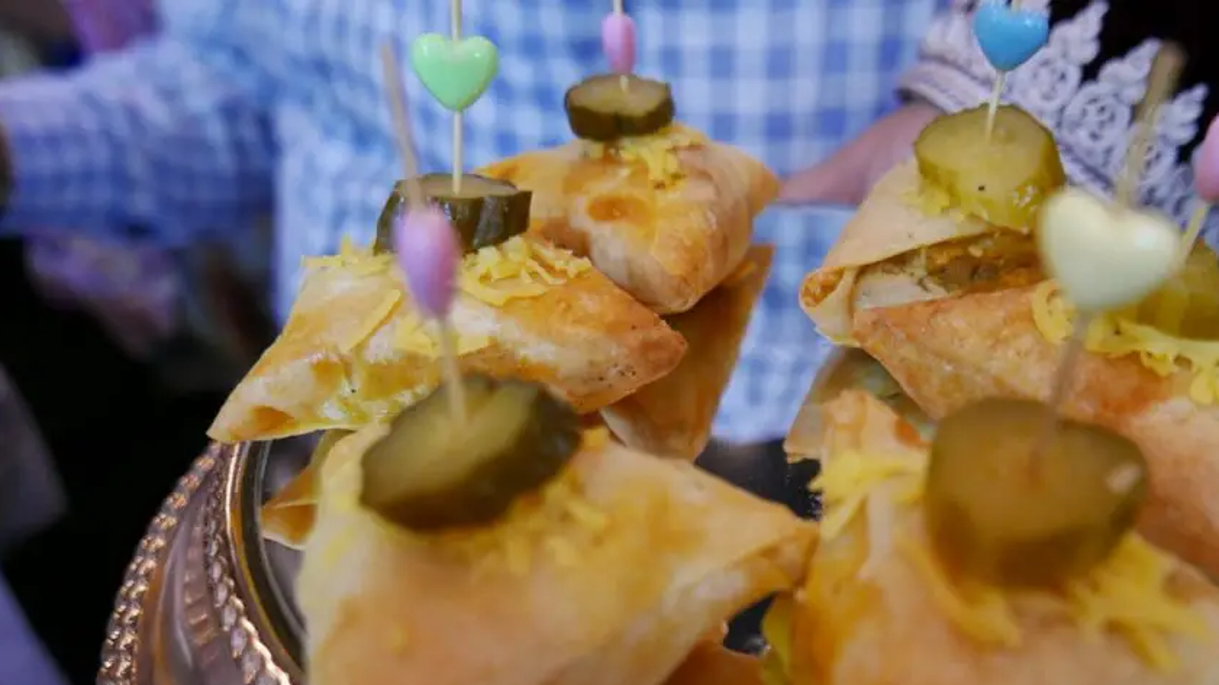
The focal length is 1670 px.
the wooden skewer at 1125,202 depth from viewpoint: 0.259 meters
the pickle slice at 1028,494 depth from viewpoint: 0.250 meters
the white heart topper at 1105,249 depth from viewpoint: 0.236 meters
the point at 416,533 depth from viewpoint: 0.269 meters
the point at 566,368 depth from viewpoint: 0.356 meters
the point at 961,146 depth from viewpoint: 0.369 meters
